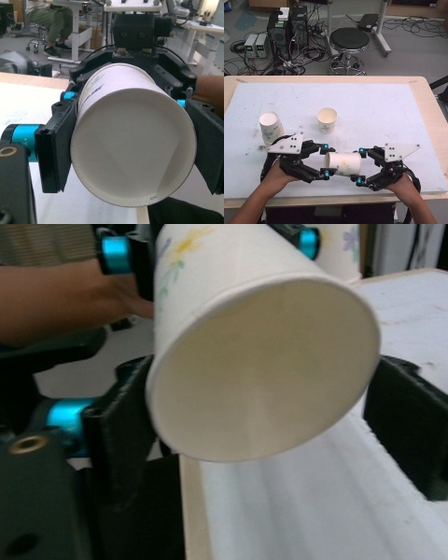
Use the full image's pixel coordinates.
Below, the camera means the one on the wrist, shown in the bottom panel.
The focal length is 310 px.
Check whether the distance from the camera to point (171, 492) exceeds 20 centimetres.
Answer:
yes
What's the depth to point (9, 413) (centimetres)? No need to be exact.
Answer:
46 centimetres
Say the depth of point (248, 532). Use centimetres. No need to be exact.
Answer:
19 centimetres
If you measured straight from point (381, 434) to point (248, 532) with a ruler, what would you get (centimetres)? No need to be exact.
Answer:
13 centimetres
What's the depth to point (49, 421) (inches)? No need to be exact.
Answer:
3 inches
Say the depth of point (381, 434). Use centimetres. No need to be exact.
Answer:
10 centimetres
